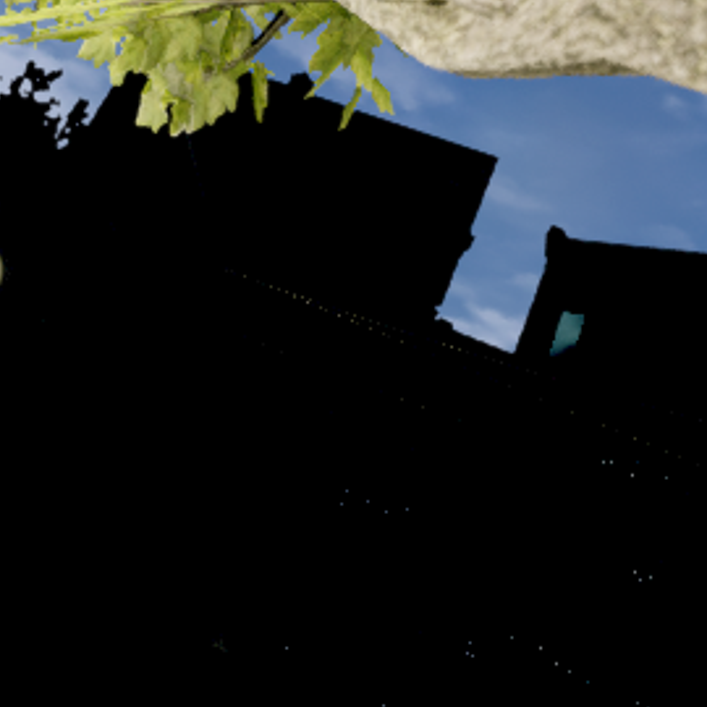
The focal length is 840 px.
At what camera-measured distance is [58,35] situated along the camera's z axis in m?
0.99

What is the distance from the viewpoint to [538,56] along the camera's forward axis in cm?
59

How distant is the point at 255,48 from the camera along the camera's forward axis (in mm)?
1524

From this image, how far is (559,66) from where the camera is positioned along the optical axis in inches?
24.1

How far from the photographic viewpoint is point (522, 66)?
2.10 ft
